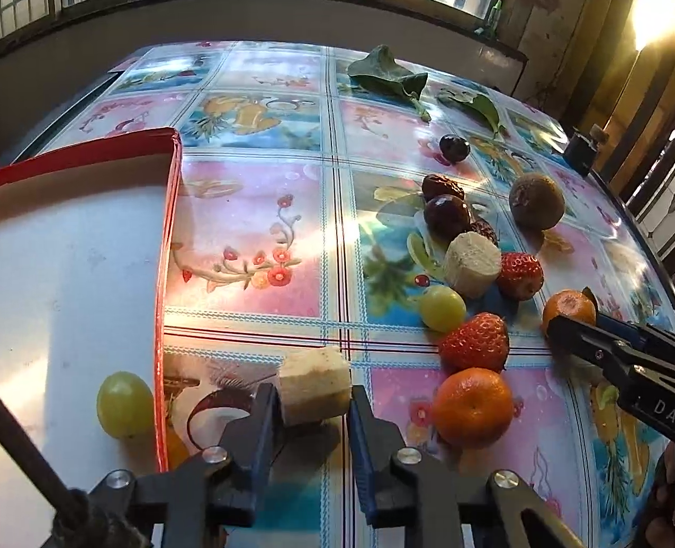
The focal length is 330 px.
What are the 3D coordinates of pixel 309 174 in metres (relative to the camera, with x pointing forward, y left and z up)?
(0.216, 0.018, 0.069)

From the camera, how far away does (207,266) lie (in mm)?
153

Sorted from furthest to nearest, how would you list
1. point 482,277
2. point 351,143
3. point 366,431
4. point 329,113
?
point 329,113 > point 351,143 > point 482,277 > point 366,431

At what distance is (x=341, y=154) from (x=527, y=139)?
0.36 meters

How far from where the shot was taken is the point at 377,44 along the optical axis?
3.222 ft

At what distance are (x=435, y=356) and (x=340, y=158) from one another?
16.1cm

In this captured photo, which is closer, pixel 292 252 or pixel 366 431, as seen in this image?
pixel 366 431

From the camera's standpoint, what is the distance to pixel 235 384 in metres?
0.12

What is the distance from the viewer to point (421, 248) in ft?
0.62

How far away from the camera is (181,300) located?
0.14m

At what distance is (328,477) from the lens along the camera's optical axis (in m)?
0.10

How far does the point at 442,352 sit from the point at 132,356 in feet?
0.45

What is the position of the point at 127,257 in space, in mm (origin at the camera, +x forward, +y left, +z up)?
(143, 107, 11)

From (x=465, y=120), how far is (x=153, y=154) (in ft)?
1.20

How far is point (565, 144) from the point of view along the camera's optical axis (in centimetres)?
45.5

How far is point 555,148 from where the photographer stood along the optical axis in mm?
434

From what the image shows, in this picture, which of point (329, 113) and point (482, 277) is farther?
point (329, 113)

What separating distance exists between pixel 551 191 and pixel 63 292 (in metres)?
0.33

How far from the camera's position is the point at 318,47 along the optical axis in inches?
16.63

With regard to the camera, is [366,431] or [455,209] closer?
[366,431]

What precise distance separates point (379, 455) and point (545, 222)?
9.14 inches

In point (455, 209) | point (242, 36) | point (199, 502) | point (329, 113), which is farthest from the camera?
point (242, 36)

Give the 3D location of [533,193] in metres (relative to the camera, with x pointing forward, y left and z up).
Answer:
(0.211, -0.149, 0.064)
